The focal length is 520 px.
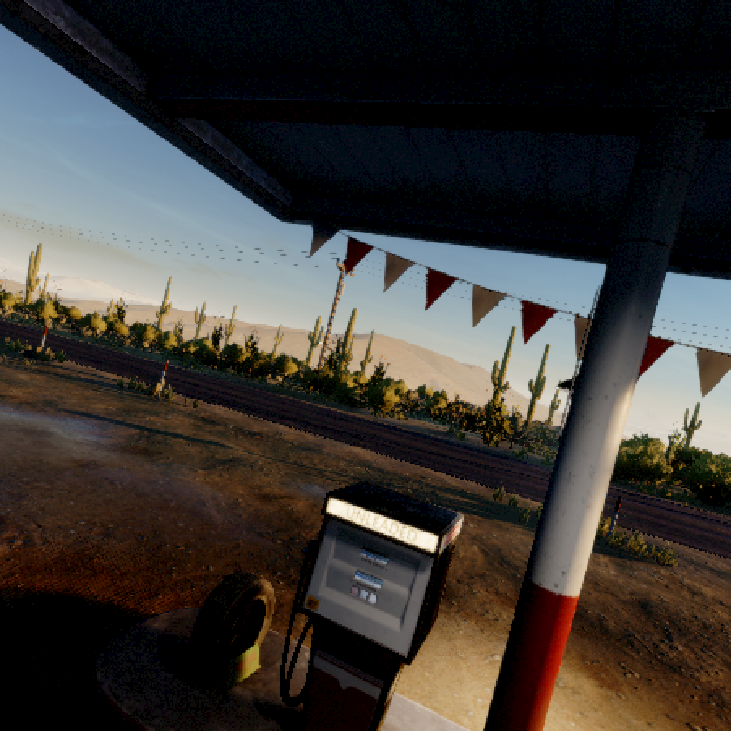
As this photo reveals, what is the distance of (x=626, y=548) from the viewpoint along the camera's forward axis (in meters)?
10.2

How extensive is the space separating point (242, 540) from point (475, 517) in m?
5.20

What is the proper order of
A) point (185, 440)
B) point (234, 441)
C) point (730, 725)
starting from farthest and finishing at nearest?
point (234, 441) > point (185, 440) > point (730, 725)

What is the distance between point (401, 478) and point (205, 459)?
14.6 ft

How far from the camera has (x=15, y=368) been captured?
1468 centimetres

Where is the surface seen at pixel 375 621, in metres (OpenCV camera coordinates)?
(0.04, 1.39, 2.76)

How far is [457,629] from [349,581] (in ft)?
10.2

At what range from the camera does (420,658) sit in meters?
4.68

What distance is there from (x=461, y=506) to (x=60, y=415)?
8.45 meters

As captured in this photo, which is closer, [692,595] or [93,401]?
[692,595]

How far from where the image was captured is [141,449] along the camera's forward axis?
9266 millimetres

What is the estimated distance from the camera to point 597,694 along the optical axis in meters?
4.80

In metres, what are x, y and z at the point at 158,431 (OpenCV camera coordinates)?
(-4.53, 1.47, 10.94)

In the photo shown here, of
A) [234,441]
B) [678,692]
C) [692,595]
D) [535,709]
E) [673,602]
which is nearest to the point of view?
[535,709]

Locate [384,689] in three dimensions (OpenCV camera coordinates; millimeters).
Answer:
(99, 1776, 2780)

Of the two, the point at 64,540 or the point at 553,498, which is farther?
the point at 64,540

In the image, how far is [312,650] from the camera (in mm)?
2939

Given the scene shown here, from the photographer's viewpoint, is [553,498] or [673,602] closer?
[553,498]

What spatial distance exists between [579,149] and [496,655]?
4.49 meters

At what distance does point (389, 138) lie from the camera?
4235 millimetres

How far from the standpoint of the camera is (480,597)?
244 inches

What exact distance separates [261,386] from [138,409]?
50.9 ft

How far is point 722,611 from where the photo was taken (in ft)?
26.1
